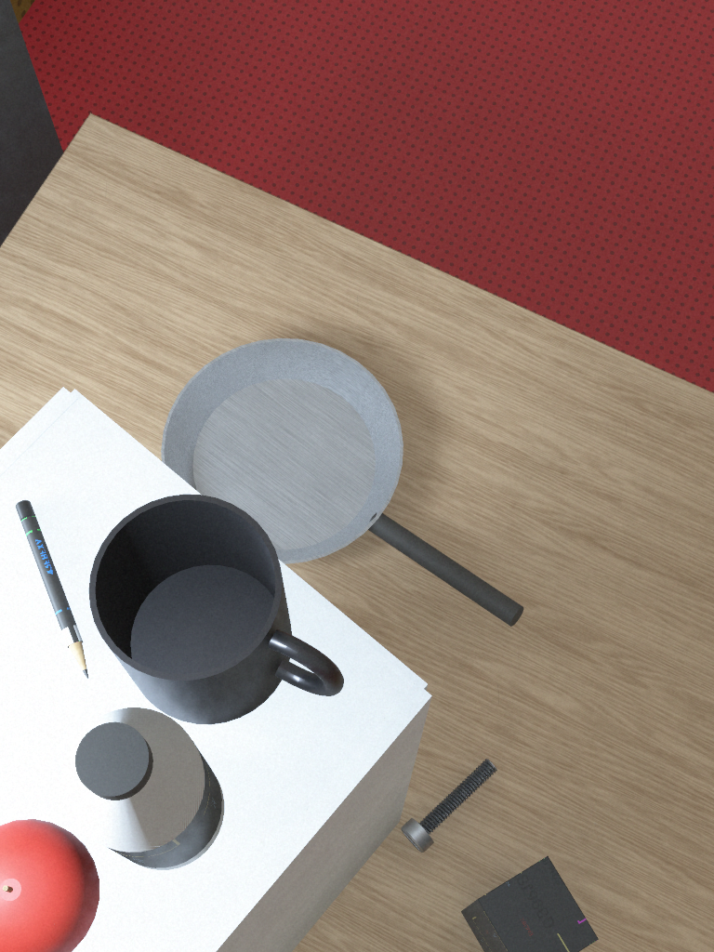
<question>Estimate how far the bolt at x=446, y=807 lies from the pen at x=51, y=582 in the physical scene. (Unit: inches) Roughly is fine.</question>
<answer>25</answer>
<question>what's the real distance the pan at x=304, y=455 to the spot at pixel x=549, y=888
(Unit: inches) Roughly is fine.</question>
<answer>20</answer>
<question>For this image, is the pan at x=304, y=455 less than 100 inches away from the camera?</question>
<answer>yep</answer>
